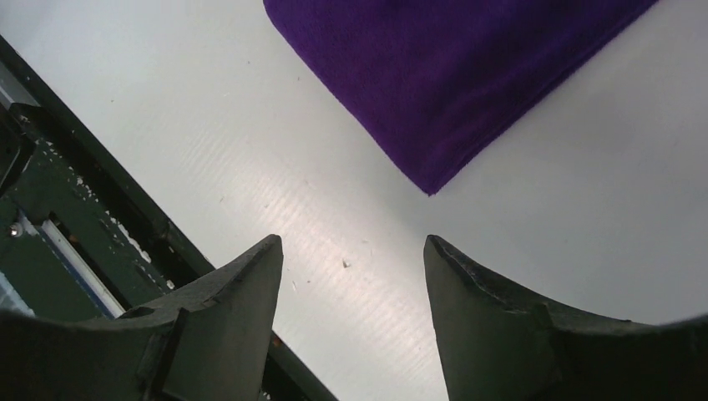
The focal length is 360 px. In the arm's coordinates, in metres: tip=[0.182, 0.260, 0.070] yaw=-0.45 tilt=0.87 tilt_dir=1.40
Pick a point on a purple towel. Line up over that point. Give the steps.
Purple towel: at (438, 67)
Where the gripper would land: (387, 222)
Gap right in the picture ≈ 0.028 m
Gap up in the picture ≈ 0.085 m
Picture right, in the arm's axes = (cos(yaw), sin(yaw)) = (cos(-0.45), sin(-0.45)) = (0.900, -0.435)
Picture up, in the arm's axes = (-sin(yaw), cos(yaw)) = (0.435, 0.900)
Move = gap right × picture right + gap up × picture up = 0.028 × (0.900, -0.435) + 0.085 × (0.435, 0.900) = (0.062, 0.064) m
Target = tip + move = (0.182, 0.260) + (0.062, 0.064) = (0.244, 0.324) m
Length of the move = √(0.062² + 0.064²) = 0.089 m
Lined up already (within 0.02 m)? 0.089 ≥ 0.02, so no
